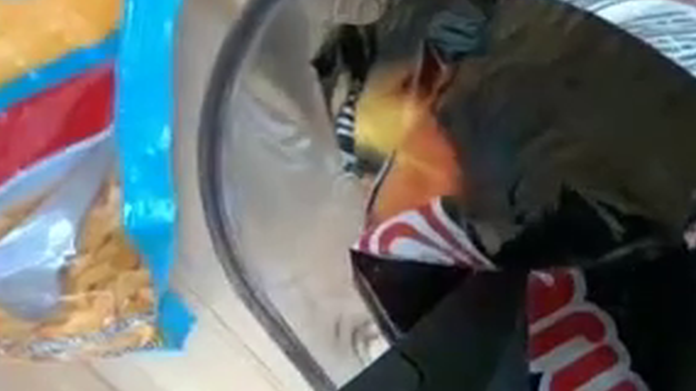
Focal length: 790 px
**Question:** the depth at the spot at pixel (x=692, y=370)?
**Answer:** The camera is 8.5 cm from the spot at pixel (x=692, y=370).

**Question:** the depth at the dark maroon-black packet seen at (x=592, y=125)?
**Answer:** The camera is 9.4 cm from the dark maroon-black packet seen at (x=592, y=125).

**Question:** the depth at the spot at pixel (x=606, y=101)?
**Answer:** The camera is 9.4 cm from the spot at pixel (x=606, y=101).

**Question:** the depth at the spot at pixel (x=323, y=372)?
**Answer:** The camera is 20.6 cm from the spot at pixel (x=323, y=372).

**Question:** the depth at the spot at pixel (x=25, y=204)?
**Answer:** The camera is 15.5 cm from the spot at pixel (x=25, y=204).

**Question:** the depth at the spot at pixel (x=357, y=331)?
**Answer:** The camera is 20.3 cm from the spot at pixel (x=357, y=331).

